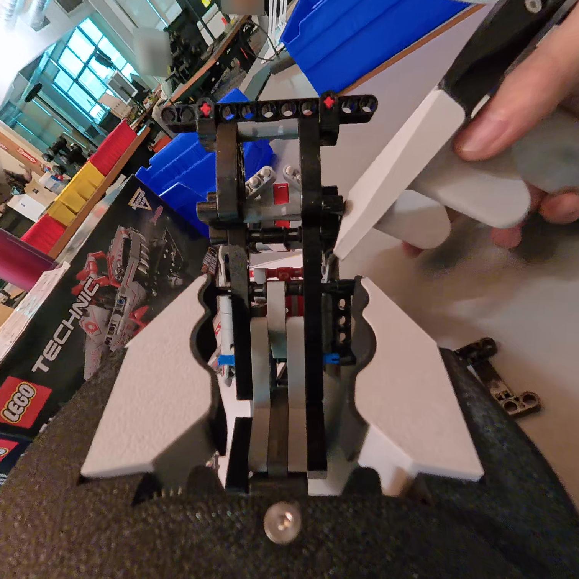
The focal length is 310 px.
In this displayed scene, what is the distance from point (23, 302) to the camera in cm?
29.9

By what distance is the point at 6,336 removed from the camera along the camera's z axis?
25.2 cm

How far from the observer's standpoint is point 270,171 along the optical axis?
0.132 m

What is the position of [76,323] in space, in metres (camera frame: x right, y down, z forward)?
(-0.181, 0.030, 0.257)

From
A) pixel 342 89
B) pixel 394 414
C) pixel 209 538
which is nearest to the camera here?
pixel 209 538

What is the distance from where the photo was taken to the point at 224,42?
9.024 feet

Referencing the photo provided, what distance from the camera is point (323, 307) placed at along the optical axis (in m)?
0.140

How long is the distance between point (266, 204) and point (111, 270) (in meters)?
0.227

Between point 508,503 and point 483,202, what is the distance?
106mm

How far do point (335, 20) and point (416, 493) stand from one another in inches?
20.97

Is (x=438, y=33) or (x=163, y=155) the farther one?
(x=163, y=155)

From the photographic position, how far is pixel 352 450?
7.5 cm

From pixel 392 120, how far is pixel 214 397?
38.0cm

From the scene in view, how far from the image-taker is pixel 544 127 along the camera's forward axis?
0.143m

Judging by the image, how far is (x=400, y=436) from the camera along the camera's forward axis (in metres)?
0.066

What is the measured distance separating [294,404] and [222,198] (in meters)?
0.091

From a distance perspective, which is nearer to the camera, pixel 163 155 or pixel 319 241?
pixel 319 241

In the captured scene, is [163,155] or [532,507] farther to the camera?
[163,155]

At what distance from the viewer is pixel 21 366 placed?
0.728ft

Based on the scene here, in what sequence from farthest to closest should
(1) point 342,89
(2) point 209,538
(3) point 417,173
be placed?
1. (1) point 342,89
2. (3) point 417,173
3. (2) point 209,538

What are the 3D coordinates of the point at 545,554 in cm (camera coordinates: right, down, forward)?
(4.1, 4.3, 4.7)

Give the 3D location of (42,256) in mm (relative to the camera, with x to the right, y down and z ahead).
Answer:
(-360, -47, 450)

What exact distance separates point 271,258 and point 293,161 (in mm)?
191
